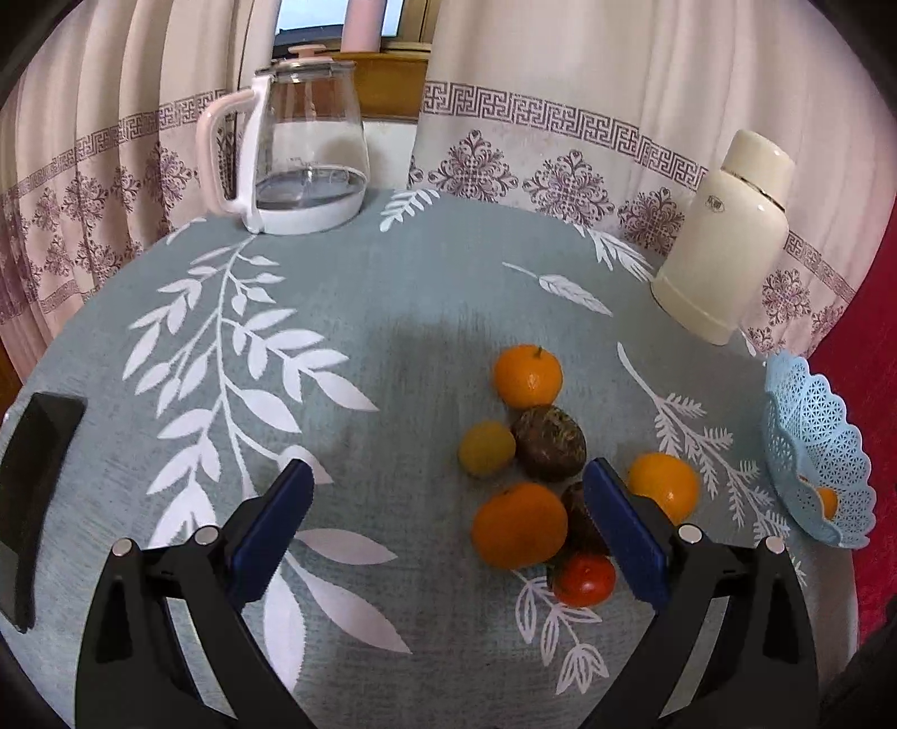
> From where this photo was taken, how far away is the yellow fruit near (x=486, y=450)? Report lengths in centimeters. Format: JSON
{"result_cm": 15.6}
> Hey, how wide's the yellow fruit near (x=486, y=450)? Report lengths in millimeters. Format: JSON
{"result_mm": 28}
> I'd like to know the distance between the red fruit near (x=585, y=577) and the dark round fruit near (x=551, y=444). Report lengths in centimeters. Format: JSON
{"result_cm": 6.8}
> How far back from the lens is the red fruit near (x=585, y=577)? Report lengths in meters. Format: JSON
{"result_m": 0.112}
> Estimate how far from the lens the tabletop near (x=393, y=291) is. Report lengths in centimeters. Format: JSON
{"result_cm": 26.0}
